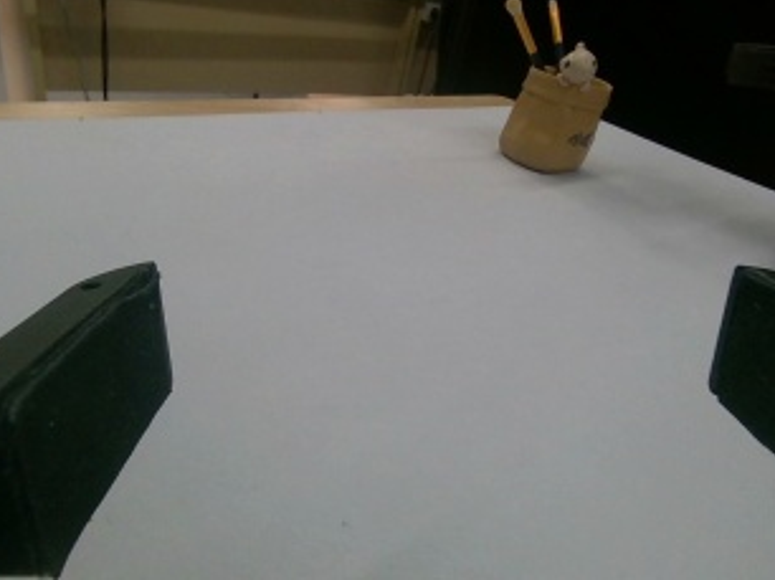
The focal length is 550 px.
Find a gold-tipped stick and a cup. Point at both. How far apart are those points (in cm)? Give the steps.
Gold-tipped stick: pixel (515, 6), depth ≈ 46.4 cm
Cup: pixel (550, 125), depth ≈ 45.7 cm
Difference across the image ≈ 10.7 cm
Depth difference = 46.4 − 45.7 = 0.7 cm
Total distance = √(difference across the image² + depth difference²) = √(10.7² + 0.7²) = 10.7 cm
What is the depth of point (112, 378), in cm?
7.4
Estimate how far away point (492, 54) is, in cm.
153.7
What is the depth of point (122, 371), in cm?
7.7
